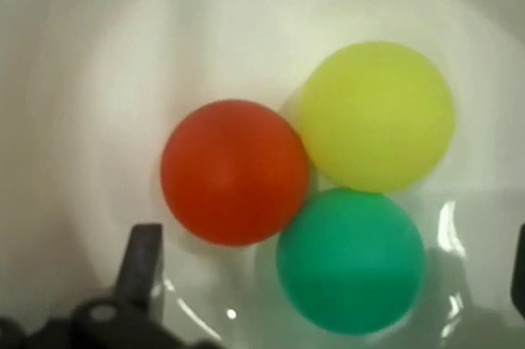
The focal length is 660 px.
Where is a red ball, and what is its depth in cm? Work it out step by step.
Location: (235, 167)
Edges: (182, 121), (286, 224)
Apparent size = sqrt((286 - 182)^2 + (224 - 121)^2) = 146 px
True size: about 3.9 cm
Distance from the camera = focal length * true size / apparent size = 660 * 3.9 / 146 = 17.6 cm
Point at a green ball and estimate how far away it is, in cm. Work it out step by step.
Location: (352, 258)
Edges: (295, 217), (410, 308)
Apparent size = sqrt((410 - 295)^2 + (308 - 217)^2) = 147 px
True size: about 3.8 cm
Distance from the camera = focal length * true size / apparent size = 660 * 3.8 / 147 = 17.1 cm
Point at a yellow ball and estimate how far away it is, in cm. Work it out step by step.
Location: (376, 107)
Edges: (300, 117), (453, 117)
Apparent size = 453 - 300 = 153 px
True size: about 3.9 cm
Distance from the camera = focal length * true size / apparent size = 660 * 3.9 / 153 = 16.8 cm
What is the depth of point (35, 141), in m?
0.169
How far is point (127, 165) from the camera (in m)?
0.196
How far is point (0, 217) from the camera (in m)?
0.157
